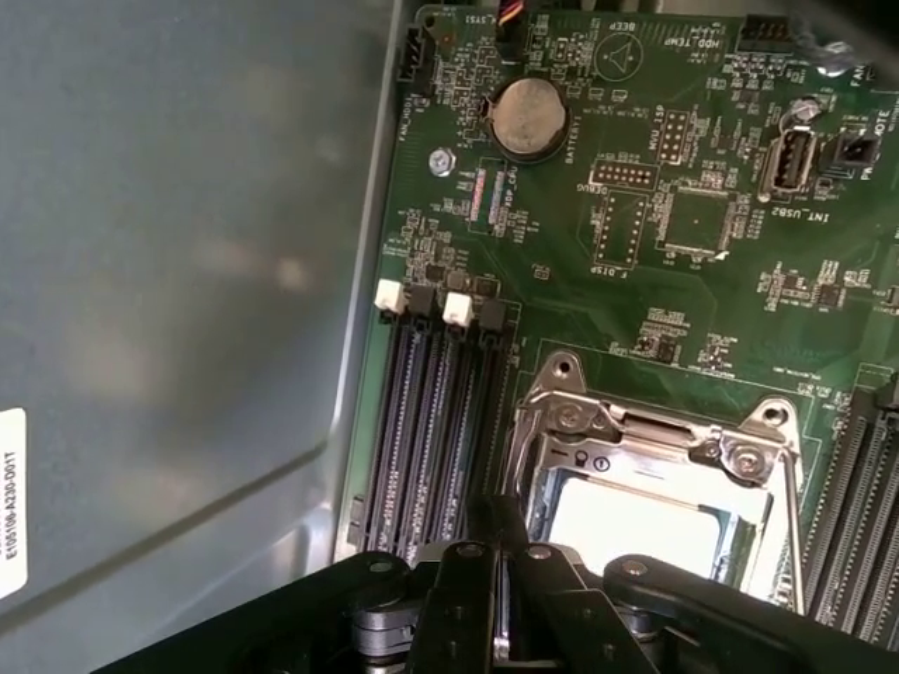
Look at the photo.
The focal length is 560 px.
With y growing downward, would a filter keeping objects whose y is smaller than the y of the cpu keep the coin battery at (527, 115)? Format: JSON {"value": "yes"}
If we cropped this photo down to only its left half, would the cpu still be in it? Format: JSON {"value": "no"}
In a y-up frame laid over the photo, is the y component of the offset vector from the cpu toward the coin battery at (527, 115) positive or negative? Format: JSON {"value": "positive"}
